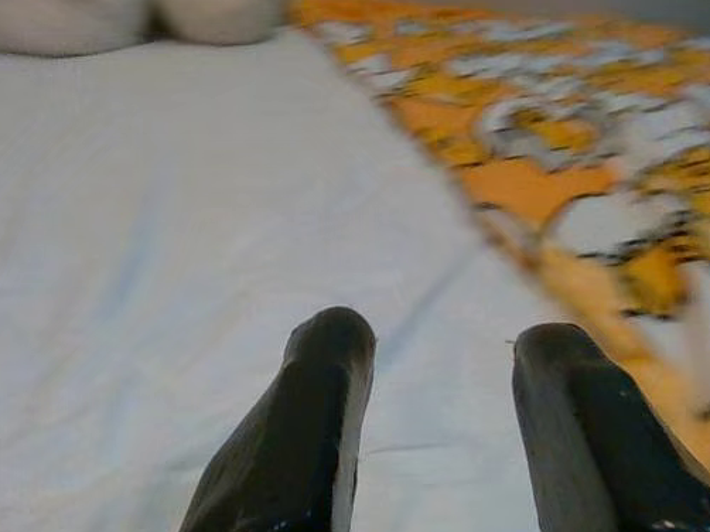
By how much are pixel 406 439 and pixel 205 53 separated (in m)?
0.814

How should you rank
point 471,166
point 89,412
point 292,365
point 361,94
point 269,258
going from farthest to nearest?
point 361,94
point 471,166
point 269,258
point 89,412
point 292,365

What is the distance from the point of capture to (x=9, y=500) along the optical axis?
0.262m

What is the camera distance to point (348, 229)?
1.542ft

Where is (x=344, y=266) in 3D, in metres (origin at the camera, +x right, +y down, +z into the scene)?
(-0.007, 0.001, 0.425)

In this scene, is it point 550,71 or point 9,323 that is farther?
point 550,71

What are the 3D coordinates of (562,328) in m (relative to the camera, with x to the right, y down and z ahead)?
(0.034, 0.010, 0.091)

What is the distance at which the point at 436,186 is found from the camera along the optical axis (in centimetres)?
53.4

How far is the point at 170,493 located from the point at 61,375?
0.110 meters

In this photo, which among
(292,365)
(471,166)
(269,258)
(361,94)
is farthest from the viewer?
(361,94)

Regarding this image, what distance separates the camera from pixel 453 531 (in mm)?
248

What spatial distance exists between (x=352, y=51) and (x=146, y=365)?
2.358ft

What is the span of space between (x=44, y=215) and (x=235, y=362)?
0.838 feet

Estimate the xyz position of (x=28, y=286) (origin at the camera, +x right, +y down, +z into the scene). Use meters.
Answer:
(-0.218, 0.014, 0.401)

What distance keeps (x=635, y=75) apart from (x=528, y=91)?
8.30 inches

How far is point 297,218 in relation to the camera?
487mm

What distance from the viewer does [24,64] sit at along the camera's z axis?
0.866 metres

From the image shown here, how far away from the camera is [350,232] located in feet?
1.527

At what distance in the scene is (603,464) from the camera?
0.061 metres

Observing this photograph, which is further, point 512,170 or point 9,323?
point 512,170

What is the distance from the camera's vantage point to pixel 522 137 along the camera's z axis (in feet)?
1.975

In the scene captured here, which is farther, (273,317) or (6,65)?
(6,65)

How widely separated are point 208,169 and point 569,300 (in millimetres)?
367
